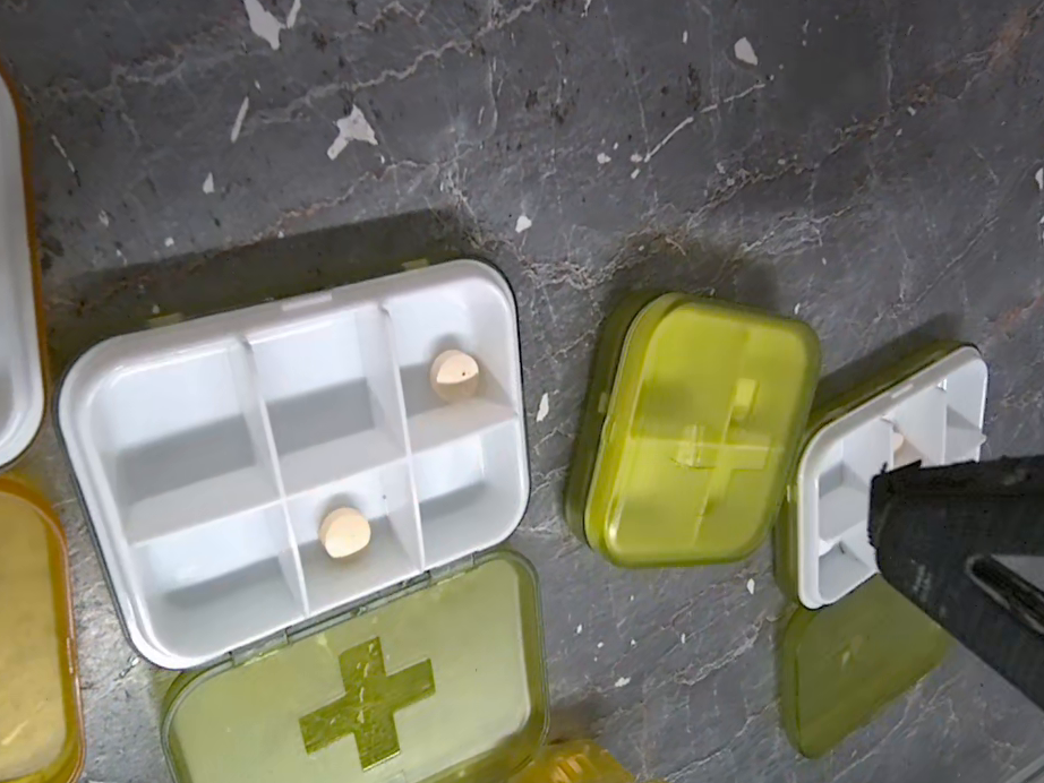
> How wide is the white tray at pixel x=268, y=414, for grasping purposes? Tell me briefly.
Maybe 0.064m.
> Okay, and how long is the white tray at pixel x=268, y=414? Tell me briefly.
Somewhere around 0.091m.
